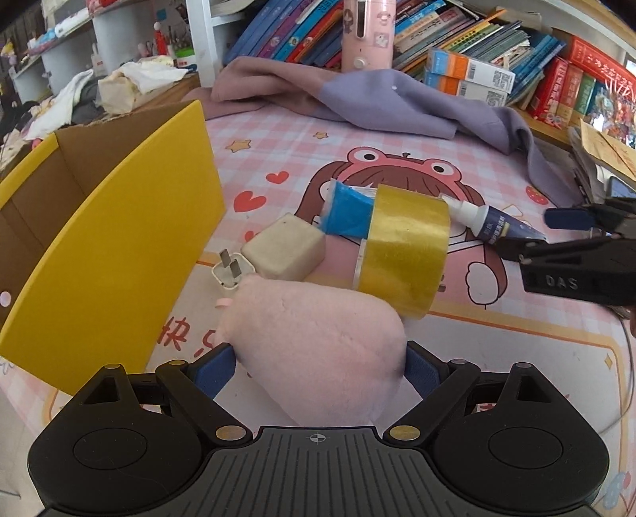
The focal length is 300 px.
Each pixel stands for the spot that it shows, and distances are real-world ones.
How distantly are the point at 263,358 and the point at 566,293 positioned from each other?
0.155 meters

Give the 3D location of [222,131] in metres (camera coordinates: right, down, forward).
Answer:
(-0.144, -0.213, 0.387)

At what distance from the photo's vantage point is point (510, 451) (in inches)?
1.81

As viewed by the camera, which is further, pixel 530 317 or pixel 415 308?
pixel 530 317

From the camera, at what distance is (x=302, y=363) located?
0.117 meters

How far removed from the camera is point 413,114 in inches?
13.73

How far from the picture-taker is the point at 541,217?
0.279 meters

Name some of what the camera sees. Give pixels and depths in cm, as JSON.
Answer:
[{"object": "pink plush toy", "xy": [318, 350], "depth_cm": 11.7}, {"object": "cardboard box", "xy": [119, 247], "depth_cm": 14.6}, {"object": "blue packet", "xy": [348, 213], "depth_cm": 23.9}, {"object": "pink cartoon mat", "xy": [497, 342], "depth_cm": 19.4}, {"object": "small white plug", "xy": [231, 273], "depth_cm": 19.9}, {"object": "cream charger block", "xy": [284, 253], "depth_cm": 21.0}]

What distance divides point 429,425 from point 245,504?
45 mm

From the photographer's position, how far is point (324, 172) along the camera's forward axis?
0.314 meters

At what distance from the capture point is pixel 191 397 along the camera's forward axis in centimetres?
7.4

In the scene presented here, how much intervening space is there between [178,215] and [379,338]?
0.168 meters

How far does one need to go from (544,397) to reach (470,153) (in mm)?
380

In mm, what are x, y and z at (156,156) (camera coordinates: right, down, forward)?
(-105, -76, 159)

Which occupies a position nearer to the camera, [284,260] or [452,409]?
[452,409]

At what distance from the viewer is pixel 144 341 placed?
0.595 feet

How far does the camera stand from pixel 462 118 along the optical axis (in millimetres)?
344

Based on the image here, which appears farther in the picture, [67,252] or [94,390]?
[67,252]
